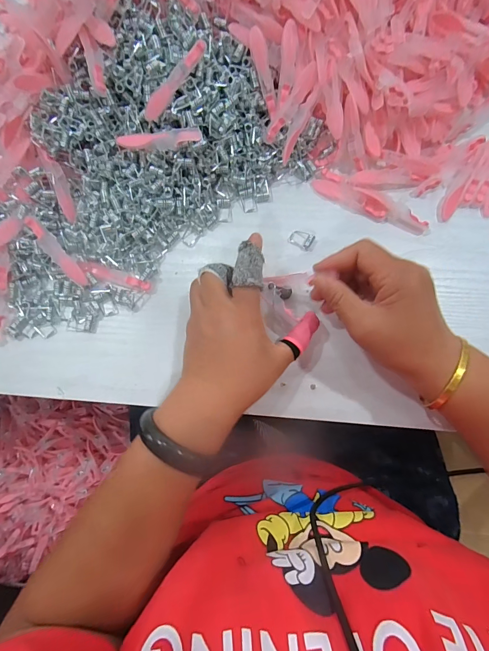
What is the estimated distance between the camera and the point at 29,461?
0.674m

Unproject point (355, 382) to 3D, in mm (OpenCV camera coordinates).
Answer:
(100, 51, 306)

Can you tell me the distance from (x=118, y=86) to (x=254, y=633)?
1.405ft

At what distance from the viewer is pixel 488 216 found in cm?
33.2

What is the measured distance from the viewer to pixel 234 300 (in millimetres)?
263

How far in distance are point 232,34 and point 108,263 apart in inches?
9.58

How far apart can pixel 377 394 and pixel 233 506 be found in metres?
0.184

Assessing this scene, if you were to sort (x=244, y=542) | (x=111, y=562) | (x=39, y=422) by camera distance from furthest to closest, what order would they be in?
(x=39, y=422), (x=244, y=542), (x=111, y=562)

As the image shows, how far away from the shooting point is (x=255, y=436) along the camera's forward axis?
1.609 feet

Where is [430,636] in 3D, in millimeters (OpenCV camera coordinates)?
(103, 172, 186)

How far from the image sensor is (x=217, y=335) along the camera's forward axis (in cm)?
25.8

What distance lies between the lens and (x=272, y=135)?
32.0 centimetres

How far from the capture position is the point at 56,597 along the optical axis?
0.775ft

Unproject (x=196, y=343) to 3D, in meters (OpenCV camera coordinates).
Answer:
(-0.038, 0.015, 0.269)

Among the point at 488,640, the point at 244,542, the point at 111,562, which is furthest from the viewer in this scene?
the point at 244,542

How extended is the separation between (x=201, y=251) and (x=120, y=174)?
10.6 centimetres

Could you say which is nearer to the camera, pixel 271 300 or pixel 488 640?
pixel 488 640

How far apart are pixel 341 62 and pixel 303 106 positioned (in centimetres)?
6.0

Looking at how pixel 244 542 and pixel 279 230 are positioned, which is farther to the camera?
pixel 279 230

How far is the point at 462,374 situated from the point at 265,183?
0.243m

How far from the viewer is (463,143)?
0.338 metres

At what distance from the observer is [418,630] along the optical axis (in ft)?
0.627

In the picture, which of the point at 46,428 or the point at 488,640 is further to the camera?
the point at 46,428
